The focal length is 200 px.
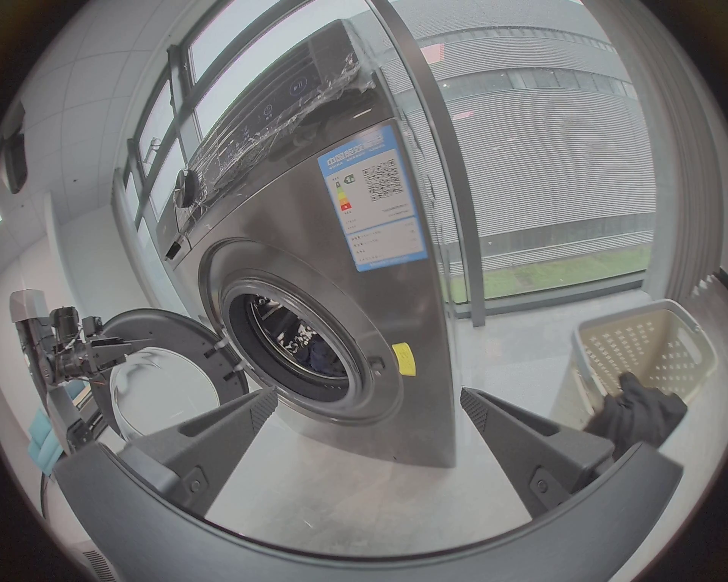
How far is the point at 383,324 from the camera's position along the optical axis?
0.212 m

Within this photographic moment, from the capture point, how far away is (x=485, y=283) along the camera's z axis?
90.1 centimetres

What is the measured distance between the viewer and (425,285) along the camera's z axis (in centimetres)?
17.2

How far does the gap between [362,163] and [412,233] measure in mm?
69

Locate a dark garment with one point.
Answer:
(637,414)

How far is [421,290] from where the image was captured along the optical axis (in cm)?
17.7

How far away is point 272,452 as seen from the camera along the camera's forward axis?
584 millimetres

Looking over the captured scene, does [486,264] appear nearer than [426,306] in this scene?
No

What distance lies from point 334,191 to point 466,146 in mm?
818

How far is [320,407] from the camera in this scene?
40.0 cm

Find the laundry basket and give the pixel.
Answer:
[644, 340]

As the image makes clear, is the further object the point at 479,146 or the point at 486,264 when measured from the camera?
the point at 486,264

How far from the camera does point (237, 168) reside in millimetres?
166

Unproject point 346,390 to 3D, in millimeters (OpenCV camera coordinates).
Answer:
(-39, 217, 395)

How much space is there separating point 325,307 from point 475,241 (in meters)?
0.699

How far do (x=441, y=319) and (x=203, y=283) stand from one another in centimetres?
43.4

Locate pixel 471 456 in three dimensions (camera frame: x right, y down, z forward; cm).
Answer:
(29.9, 46.6, 40.6)

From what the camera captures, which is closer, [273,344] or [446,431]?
[446,431]

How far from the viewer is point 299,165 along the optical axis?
153mm
